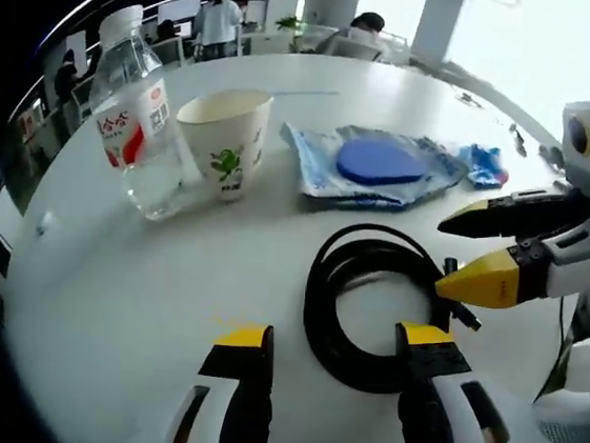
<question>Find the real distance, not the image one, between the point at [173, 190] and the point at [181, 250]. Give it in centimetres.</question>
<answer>Around 5.3 cm</answer>
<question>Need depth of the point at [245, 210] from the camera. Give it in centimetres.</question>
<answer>Around 18.7 cm</answer>
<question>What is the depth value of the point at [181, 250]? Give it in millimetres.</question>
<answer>Around 159 mm</answer>
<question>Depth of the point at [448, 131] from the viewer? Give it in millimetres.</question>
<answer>Around 358 mm</answer>
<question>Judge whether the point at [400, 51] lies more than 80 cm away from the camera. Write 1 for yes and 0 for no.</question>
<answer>1</answer>
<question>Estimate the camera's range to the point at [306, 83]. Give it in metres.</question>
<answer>Around 0.439 m</answer>
